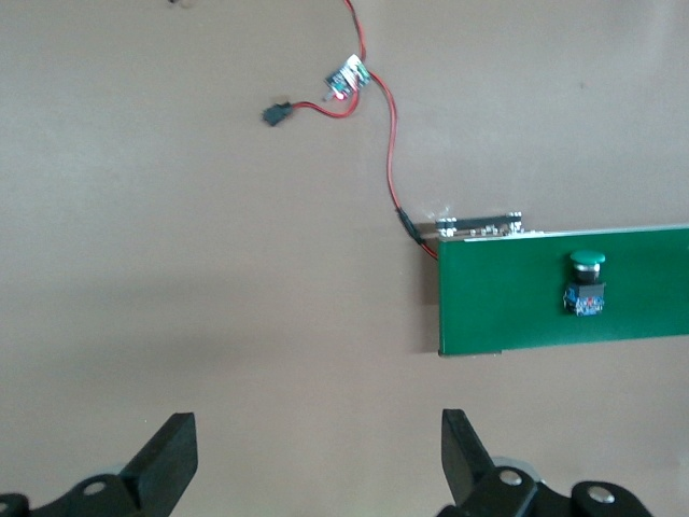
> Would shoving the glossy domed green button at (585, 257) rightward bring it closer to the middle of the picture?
No.
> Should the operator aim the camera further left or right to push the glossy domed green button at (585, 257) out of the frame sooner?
Left.
